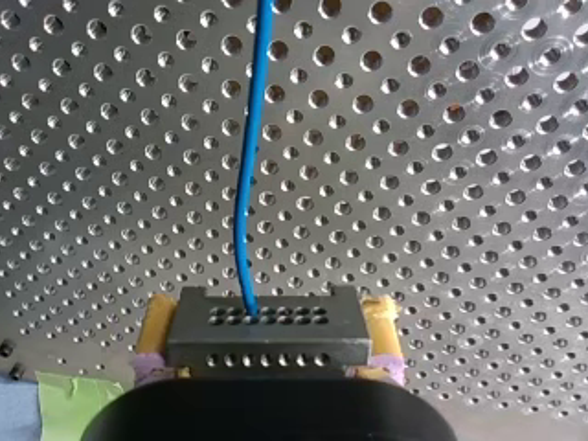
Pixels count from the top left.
<question>Work out how far the perforated table at <467, 184> is from the camera's viewpoint. (in inches)</question>
<answer>10.7</answer>
<question>farther from camera: pixel <103, 114> than the dark connector at <267, 337>?</question>
<answer>Yes.</answer>
<question>I wonder if pixel <344, 250> is further away from the camera than pixel <89, 375>.</question>
<answer>No.</answer>
<question>Please report the distance between the lens and pixel <105, 232>. (in inches)</question>
<answer>12.4</answer>
<question>How far away does pixel <346, 162> sit from the point where this was shot, in inches?</question>
<answer>10.7</answer>
